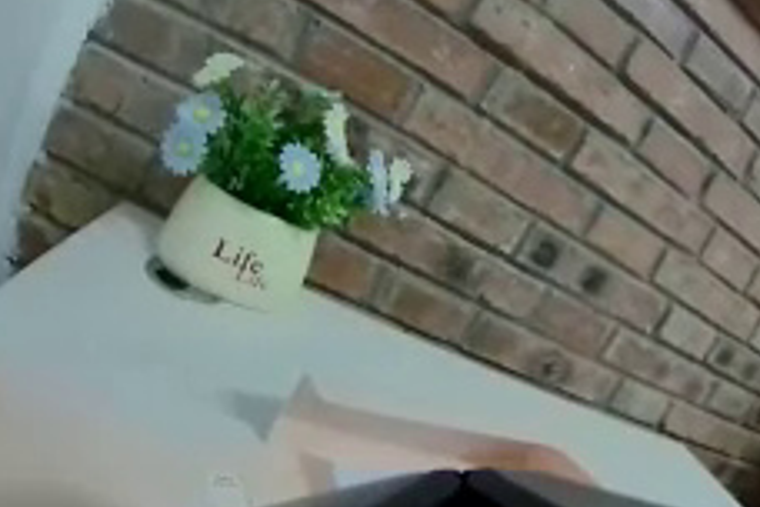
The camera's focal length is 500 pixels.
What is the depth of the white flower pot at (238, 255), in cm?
39.1
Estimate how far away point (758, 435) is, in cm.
74.1
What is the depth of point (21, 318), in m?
0.224
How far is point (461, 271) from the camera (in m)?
0.528
